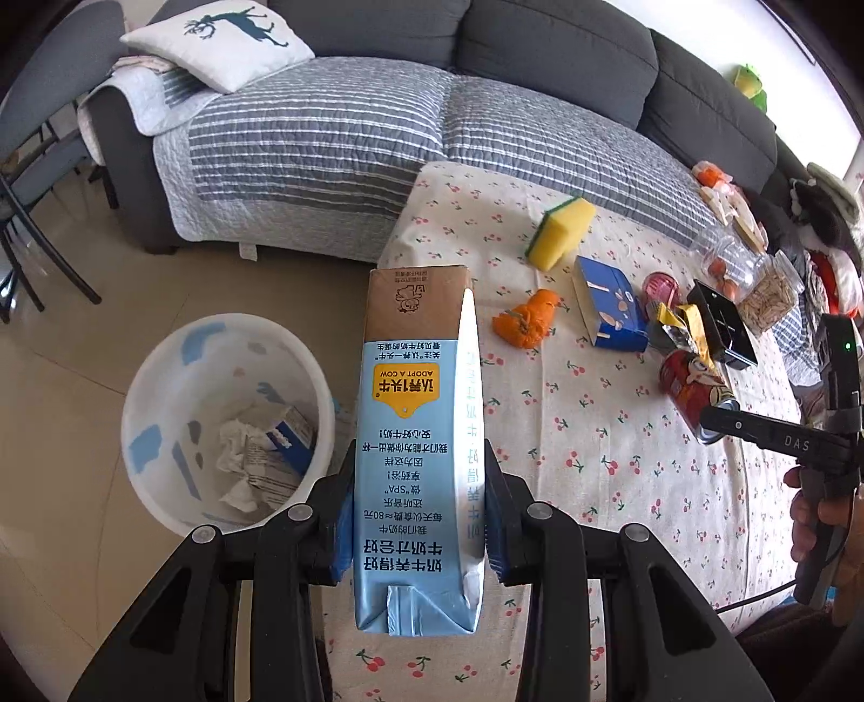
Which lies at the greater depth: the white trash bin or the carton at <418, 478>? Probably the white trash bin.
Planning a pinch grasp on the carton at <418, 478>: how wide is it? The carton at <418, 478>: about 3.7 cm.
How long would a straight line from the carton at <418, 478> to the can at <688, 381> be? Just about 26.1 cm.
